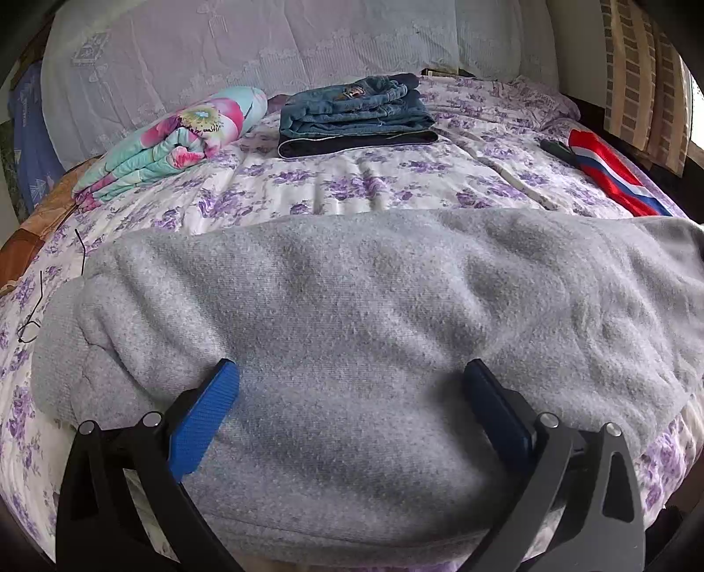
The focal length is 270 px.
camera to the surface at <176, 229> distance pls
In centimeters, please. about 23.1 cm
If I'm looking through this camera, how far away is the surface at <342, 422> (centimeters)? about 8.4 cm
What is the depth value of the surface at <298, 107> (centimeters)? about 33.1 cm
For this image, determine the depth of the surface at <536, 187>. In centimeters, please. about 26.2 cm
Calculate the distance from the surface at <342, 422> to the surface at <323, 394>. In centimeters, please. about 1.3 cm
Depth order question: does the surface at <323, 394> come after the surface at <314, 169> going away from the camera? no
Are the camera and the surface at <240, 361> separated by more than 20 cm? no
